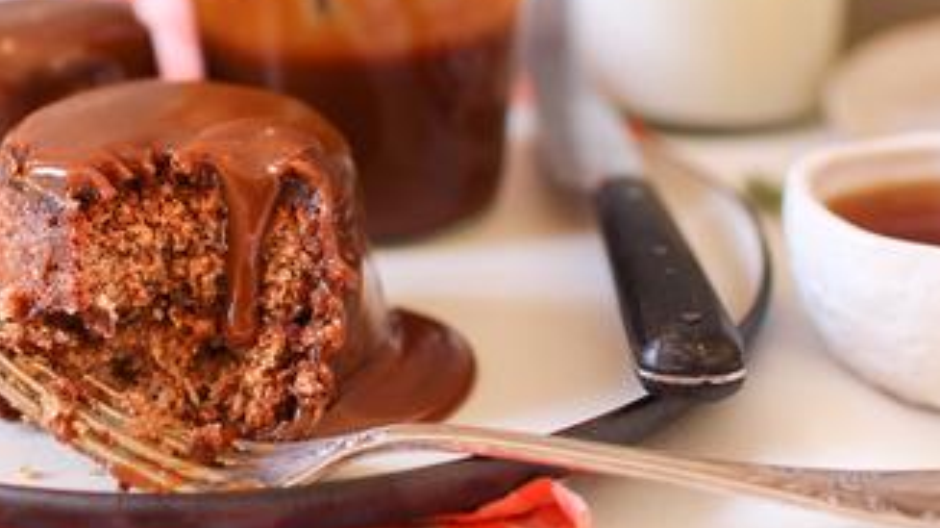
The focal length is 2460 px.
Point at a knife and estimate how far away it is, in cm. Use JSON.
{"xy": [638, 240], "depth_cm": 46.3}
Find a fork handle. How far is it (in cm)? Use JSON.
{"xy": [771, 483], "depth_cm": 39.3}
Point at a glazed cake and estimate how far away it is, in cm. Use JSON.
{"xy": [180, 261], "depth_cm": 42.3}
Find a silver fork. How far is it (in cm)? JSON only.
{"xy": [552, 451], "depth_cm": 39.5}
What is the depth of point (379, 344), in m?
0.446
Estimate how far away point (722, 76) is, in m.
0.593
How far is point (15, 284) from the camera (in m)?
0.420
